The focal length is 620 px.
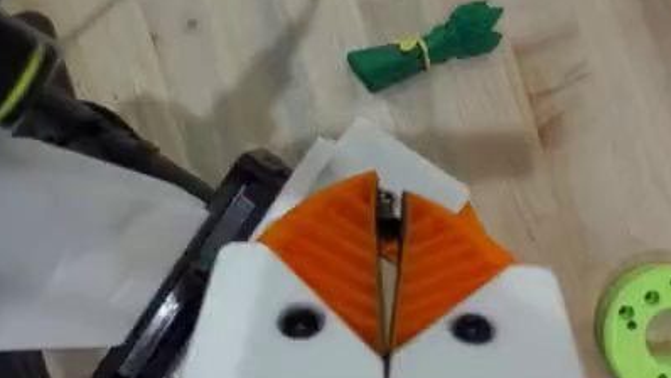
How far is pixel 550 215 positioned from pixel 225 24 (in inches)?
9.95

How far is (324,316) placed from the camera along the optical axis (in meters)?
0.14

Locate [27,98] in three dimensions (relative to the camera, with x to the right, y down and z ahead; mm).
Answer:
(-61, -18, 125)

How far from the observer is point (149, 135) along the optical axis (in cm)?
41.6

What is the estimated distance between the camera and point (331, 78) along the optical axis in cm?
40.9

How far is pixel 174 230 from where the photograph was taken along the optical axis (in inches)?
8.29

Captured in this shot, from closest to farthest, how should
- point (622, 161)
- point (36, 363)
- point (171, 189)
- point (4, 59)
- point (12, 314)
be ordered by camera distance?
1. point (4, 59)
2. point (12, 314)
3. point (171, 189)
4. point (622, 161)
5. point (36, 363)

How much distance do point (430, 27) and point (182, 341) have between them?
267mm

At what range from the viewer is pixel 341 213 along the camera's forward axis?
0.560ft

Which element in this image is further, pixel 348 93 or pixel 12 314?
pixel 348 93

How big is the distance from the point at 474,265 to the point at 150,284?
0.11 metres

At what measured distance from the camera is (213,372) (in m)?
0.12

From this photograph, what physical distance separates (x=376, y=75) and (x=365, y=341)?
0.909 feet

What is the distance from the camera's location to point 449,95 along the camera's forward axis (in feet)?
1.34

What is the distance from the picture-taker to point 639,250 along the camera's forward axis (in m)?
0.41

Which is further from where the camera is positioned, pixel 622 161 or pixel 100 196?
pixel 622 161

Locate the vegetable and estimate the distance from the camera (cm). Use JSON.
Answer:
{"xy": [424, 48], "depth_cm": 38.0}

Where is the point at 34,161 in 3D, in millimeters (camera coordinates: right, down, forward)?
(-75, -7, 158)
